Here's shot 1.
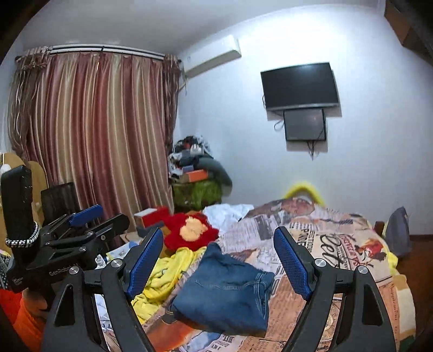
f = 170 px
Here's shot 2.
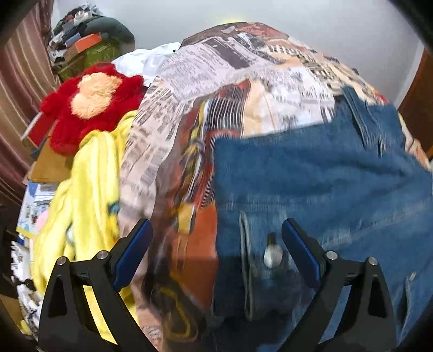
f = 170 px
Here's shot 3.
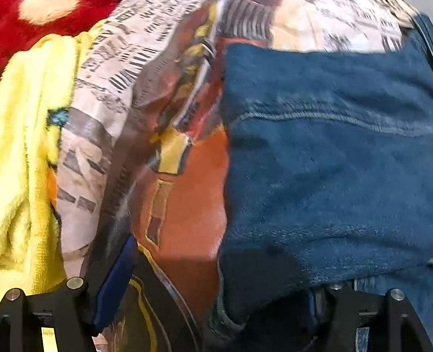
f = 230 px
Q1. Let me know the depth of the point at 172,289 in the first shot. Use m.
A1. 0.46 metres

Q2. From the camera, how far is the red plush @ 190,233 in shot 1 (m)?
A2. 0.79 metres

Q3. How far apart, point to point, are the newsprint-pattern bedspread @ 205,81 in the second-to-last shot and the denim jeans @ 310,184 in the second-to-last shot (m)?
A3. 0.29 metres

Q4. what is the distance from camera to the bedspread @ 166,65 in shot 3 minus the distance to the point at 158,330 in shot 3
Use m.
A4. 0.07 metres

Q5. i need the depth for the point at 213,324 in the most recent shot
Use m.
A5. 0.08 metres

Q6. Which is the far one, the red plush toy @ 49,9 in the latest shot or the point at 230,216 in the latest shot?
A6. the red plush toy @ 49,9 in the latest shot

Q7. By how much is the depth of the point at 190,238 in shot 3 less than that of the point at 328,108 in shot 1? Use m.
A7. 1.04 metres

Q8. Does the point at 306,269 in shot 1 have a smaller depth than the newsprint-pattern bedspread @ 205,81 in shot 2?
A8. yes

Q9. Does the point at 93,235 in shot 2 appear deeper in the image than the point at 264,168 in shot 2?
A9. no

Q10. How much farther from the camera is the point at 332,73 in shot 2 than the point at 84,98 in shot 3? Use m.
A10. 0.13 metres

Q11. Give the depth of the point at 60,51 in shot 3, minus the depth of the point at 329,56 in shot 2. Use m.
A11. -0.30 metres

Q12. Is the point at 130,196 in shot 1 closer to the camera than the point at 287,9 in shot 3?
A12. no

